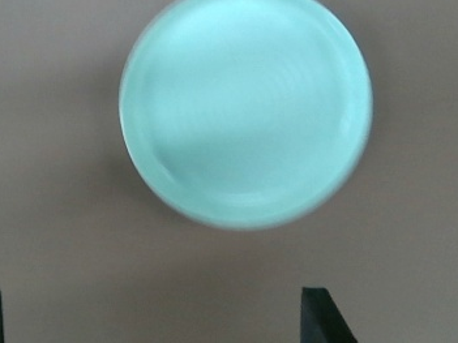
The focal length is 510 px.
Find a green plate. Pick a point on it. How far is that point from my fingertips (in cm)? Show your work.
Where the fingertips would meet: at (152, 299), depth ≈ 16.4 cm
Green plate: at (245, 90), depth ≈ 36.7 cm
Ahead = object depth - fingertip depth = 36.7 - 16.4 = 20.3 cm
Right of the fingertips ≈ 5.5 cm
Down from the fingertips ≈ -7.5 cm
Distance = √(ahead² + right² + down²) = √(20.3² + 5.5² + (-7.5)²) = 22.3 cm
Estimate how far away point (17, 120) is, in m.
0.379
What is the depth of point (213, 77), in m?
0.364
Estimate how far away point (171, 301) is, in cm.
42.2
